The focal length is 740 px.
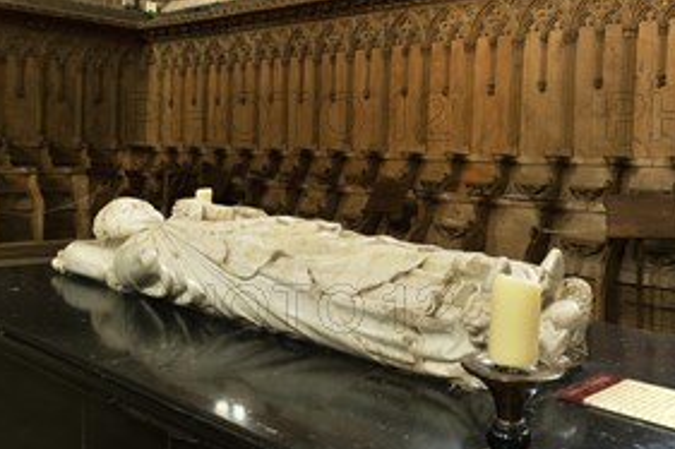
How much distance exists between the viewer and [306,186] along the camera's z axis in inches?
280

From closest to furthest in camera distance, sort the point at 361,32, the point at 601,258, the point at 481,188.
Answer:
the point at 601,258 < the point at 481,188 < the point at 361,32

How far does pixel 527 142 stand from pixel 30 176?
5.05m

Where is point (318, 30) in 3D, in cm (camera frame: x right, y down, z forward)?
(-20, -210, 787)

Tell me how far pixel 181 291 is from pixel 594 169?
4.28 meters

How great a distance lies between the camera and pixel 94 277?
2.45 m

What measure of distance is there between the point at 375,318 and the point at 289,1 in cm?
686

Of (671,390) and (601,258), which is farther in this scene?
(601,258)

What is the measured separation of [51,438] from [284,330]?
0.69 meters

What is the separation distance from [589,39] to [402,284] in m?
4.73

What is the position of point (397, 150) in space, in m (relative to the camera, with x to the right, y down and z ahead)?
(0.58, -0.72, 7.01)

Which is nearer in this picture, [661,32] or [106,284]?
[106,284]

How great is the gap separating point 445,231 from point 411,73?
70.3 inches

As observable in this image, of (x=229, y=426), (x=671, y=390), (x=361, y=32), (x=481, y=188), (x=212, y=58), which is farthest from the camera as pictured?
(x=212, y=58)

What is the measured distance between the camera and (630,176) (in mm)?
5360

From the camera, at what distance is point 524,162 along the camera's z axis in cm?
599

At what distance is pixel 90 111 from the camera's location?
10.0 m

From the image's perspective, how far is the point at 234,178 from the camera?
815 cm

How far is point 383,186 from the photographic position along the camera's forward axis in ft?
19.9

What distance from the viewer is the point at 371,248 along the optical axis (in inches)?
74.2

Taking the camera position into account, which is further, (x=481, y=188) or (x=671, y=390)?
(x=481, y=188)

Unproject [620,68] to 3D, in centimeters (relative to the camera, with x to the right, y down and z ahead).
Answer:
(216, -119, 553)

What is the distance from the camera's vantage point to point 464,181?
6.19 meters
